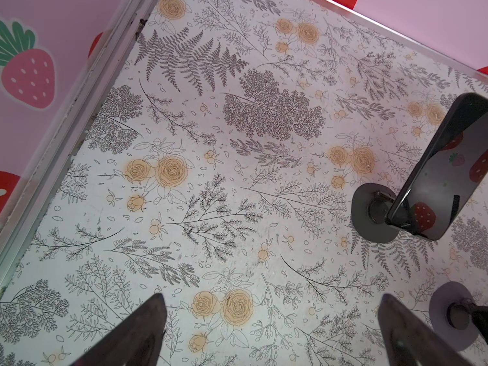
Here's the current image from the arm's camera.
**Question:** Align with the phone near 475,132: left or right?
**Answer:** right

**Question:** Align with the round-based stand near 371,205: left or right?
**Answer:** right

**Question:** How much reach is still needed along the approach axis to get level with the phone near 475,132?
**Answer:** 15.1 cm

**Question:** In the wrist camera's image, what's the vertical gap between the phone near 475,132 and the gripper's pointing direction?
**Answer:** 2.9 cm up

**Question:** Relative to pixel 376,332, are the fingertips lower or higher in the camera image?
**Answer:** higher

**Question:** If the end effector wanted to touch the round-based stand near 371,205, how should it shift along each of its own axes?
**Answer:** 14.1 cm right / 8.6 cm down / 20.2 cm forward

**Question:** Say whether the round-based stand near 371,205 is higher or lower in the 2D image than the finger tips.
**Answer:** higher

